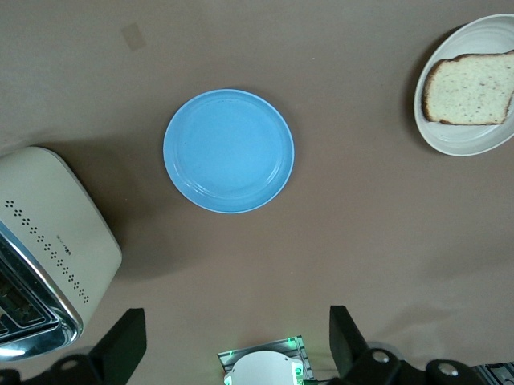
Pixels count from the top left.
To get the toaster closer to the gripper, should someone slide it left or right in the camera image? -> Right.
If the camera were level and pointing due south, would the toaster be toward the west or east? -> East.
